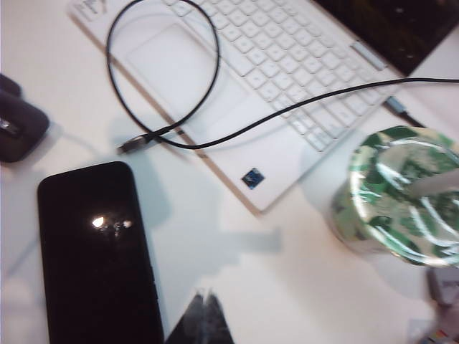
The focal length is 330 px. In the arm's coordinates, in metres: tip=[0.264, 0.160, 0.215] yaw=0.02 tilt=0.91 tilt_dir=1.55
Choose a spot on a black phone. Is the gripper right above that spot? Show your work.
Black phone: at (101, 290)
Where the gripper would land: (213, 294)
Error right in the image ≈ -0.086 m
Error up in the image ≈ 0.001 m
Image right, in the arm's axes = (cos(yaw), sin(yaw)) = (cos(0.02), sin(0.02)) = (1.000, 0.020)
Image up, in the arm's axes = (-sin(yaw), cos(yaw)) = (-0.020, 1.000)
Move = error right × image right + error up × image up = -0.086 × (1.000, 0.020) + 0.001 × (-0.020, 1.000) = (-0.086, -0.001) m
New position = tip + move = (0.264, 0.160) + (-0.086, -0.001) = (0.178, 0.159) m
Distance to move = √((-0.086)² + (-0.001)²) = 0.086 m
Lined up (within 0.02 m)? 0.086 ≥ 0.02, so no
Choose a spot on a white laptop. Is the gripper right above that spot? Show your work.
White laptop: at (287, 53)
Where the gripper would land: (213, 294)
Error right in the image ≈ 0.068 m
Error up in the image ≈ 0.238 m
Image right, in the arm's axes = (cos(yaw), sin(yaw)) = (cos(0.02), sin(0.02)) = (1.000, 0.020)
Image up, in the arm's axes = (-sin(yaw), cos(yaw)) = (-0.020, 1.000)
Move = error right × image right + error up × image up = 0.068 × (1.000, 0.020) + 0.238 × (-0.020, 1.000) = (0.063, 0.239) m
New position = tip + move = (0.264, 0.160) + (0.063, 0.239) = (0.327, 0.399) m
Distance to move = √(0.063² + 0.239²) = 0.247 m
Lined up (within 0.02 m)? 0.247 ≥ 0.02, so no
